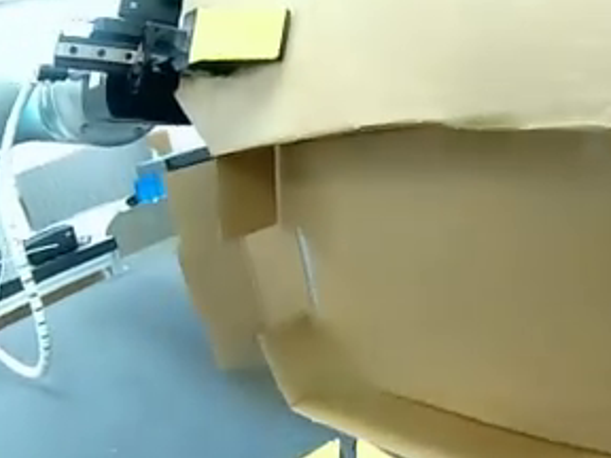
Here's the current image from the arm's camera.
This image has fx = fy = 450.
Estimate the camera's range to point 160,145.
131.0 inches
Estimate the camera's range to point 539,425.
6.2 inches
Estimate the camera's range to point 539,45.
3.7 inches
